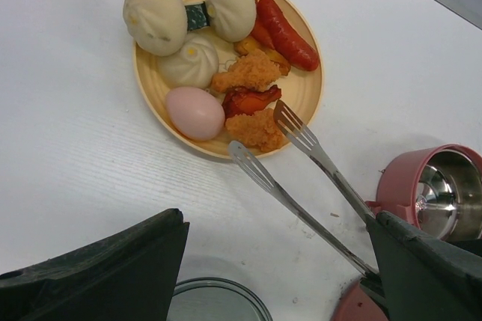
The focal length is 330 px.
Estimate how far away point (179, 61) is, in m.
0.30
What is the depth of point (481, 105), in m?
0.51
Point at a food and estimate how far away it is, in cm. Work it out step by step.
Pixel: (155, 18)
Endpoints: (126, 26), (186, 26)
Span in the image = 186 - 126 = 60 px
Actual span ≈ 4.8 cm
Distance from the camera = focal length × actual span / span in the image = 330 × 4.8 / 60 = 26.4 cm
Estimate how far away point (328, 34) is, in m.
0.41
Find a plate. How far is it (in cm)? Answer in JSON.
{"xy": [301, 85], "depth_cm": 38.2}
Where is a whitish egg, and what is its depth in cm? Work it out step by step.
Pixel: (194, 110)
Endpoints: (172, 89), (217, 134)
Span in the image = √((217 - 172)² + (134 - 89)²) = 64 px
Actual span ≈ 5.8 cm
Distance from the camera = focal length × actual span / span in the image = 330 × 5.8 / 64 = 29.9 cm
